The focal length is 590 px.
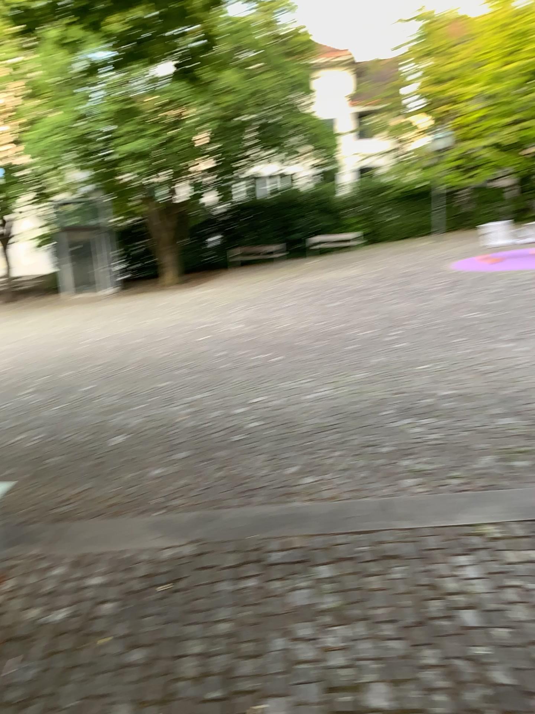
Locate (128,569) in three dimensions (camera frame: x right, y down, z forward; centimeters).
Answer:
(-66, 100, 277)

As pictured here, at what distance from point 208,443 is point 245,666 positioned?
2768 mm

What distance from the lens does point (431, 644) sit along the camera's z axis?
2104mm

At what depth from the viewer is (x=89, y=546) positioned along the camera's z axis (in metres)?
3.04

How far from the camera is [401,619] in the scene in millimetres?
2246

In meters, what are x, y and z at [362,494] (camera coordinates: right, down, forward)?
(0.56, 0.83, 3.54)

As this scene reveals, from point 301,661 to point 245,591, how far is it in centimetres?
48

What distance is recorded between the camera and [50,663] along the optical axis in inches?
86.2

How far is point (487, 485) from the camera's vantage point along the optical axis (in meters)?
3.39

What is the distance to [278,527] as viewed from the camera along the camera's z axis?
3010 mm

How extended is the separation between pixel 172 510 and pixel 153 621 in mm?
1233

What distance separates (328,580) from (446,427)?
2.21 m

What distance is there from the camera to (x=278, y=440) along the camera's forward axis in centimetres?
466

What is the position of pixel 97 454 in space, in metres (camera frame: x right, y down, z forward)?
(-1.40, 0.81, 4.85)

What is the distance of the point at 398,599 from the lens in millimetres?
2359

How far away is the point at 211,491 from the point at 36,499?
1.23 m

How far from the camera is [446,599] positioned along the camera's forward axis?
233 centimetres
